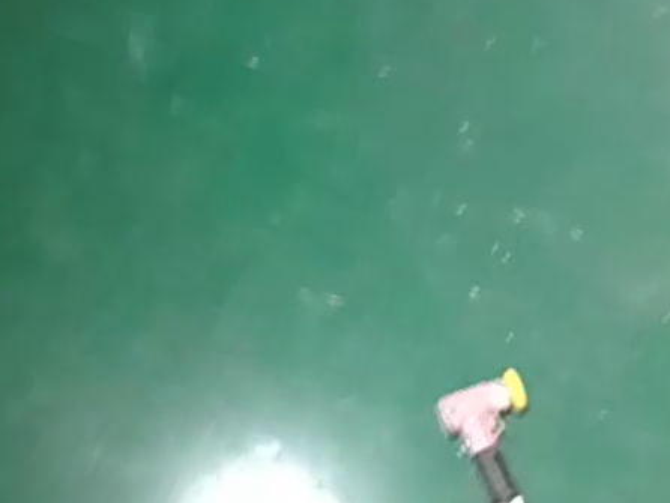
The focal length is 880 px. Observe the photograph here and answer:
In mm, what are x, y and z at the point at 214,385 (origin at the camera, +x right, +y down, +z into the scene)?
(-147, 162, 1067)

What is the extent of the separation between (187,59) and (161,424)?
53.4 cm

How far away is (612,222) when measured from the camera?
1180mm

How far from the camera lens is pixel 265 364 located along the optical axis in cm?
108.6

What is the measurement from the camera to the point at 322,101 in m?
1.106

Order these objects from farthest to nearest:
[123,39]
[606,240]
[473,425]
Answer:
[123,39], [606,240], [473,425]

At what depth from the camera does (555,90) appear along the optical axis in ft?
4.184

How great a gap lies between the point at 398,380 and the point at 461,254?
18.3cm

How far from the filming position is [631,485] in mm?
1005

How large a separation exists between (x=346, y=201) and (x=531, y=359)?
0.999 feet

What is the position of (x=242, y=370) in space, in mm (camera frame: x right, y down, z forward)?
(-113, 146, 1077)

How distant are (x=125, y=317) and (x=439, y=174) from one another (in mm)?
446

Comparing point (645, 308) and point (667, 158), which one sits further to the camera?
point (667, 158)

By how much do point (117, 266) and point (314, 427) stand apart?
32.0 centimetres

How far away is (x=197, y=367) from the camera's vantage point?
1069mm

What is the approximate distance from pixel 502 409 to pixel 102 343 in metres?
0.485

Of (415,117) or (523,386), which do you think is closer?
(523,386)

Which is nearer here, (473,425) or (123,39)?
(473,425)

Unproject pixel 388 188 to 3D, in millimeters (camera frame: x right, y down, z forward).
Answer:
(69, -81, 1138)

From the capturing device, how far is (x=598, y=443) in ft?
3.371

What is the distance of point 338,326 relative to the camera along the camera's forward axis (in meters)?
1.107

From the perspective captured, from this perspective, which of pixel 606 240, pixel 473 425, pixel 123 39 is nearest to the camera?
pixel 473 425

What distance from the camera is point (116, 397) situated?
1.046 m
